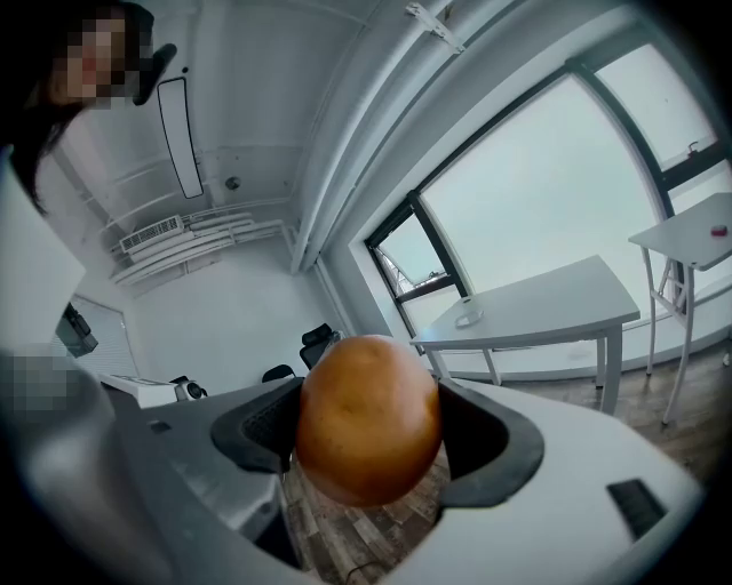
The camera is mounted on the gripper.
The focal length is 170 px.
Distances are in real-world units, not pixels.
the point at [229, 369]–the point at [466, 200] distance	3.3 metres
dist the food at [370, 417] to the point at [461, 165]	1.6 metres
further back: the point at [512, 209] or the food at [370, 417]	the point at [512, 209]
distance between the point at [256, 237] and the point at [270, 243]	0.3 metres
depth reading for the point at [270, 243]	2.6 metres
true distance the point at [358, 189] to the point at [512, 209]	1.3 metres
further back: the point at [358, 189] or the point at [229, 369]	the point at [229, 369]
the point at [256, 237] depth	2.3 metres
